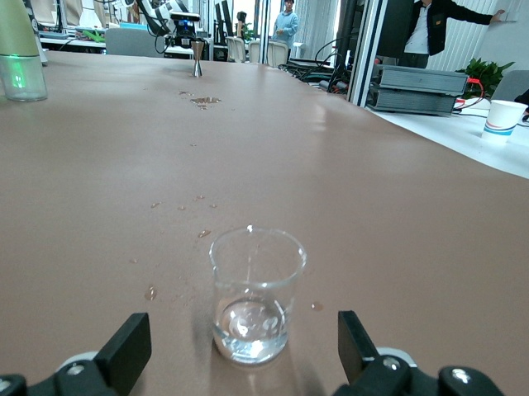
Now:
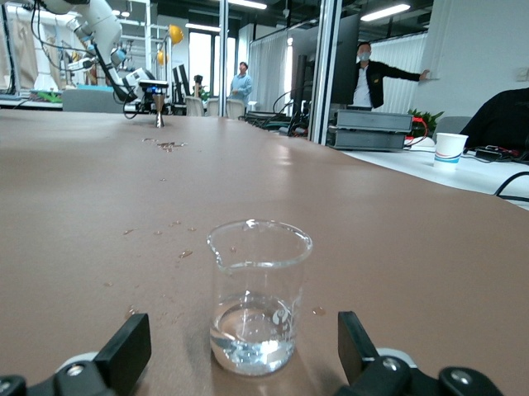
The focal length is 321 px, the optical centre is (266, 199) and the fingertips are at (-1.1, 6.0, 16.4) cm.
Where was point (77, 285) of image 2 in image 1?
[106, 260]
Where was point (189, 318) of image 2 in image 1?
[199, 301]
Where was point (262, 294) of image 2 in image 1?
[260, 292]
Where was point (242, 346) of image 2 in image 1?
[238, 340]
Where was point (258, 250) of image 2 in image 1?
[256, 261]
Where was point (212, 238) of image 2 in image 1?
[215, 246]
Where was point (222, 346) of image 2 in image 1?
[221, 336]
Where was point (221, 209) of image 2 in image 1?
[245, 184]
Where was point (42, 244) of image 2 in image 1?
[80, 214]
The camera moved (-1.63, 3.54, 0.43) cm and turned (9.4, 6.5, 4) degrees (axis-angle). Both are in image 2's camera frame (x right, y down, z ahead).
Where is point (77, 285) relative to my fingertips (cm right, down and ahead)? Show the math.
In image 1: (106, 260)
Lens distortion: small
With the camera's turn undone = (106, 260) rotated by (-9.4, -6.5, -4) degrees = (55, 337)
Disparity in y = 337 − 285 = 52 px
Pixels from centre = 337 − 199 = 138 px
Depth = (focal length × move down − pixels from centre × move ahead) / disparity = (321 × 3.54 − 138 × 0.43) / 52 = (1136.34 − 59.34) / 52 = 1077 / 52 = 20.7 cm
Right of the camera ≈ -12.3 cm
Down from the camera ≈ 5.7 cm
From the fingertips = (right, down, depth) − fingertips = (-12.3, 5.7, 20.7) − (-1.1, 6.0, 16.4) = (-11.2, -0.3, 4.3) cm
If I closed now, would that point be between the fingertips? no
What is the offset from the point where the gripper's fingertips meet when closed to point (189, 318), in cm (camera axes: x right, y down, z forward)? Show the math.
In image 1: (199, 301)
Lens distortion: small
With the camera's turn undone = (199, 301) rotated by (-9.4, -6.5, -4) degrees = (164, 374)
Disparity in y = 374 − 318 = 56 px
Pixels from centre = 374 − 199 = 175 px
Depth = (focal length × move down − pixels from centre × move ahead) / disparity = (321 × 3.54 − 175 × 0.43) / 56 = (1136.34 − 75.25) / 56 = 1061.09 / 56 = 18.9 cm
Right of the camera = (x − centre x) × depth / focal length = (189 − 266) × 18.9 / 321 = -4.5 cm
Down from the camera = (y − centre y) × depth / focal length = (318 − 199) × 18.9 / 321 = 7.0 cm
From the fingertips = (right, down, depth) − fingertips = (-4.5, 7.0, 18.9) − (-1.1, 6.0, 16.4) = (-3.4, 1.0, 2.5) cm
If I closed now, would that point be between the fingertips? no
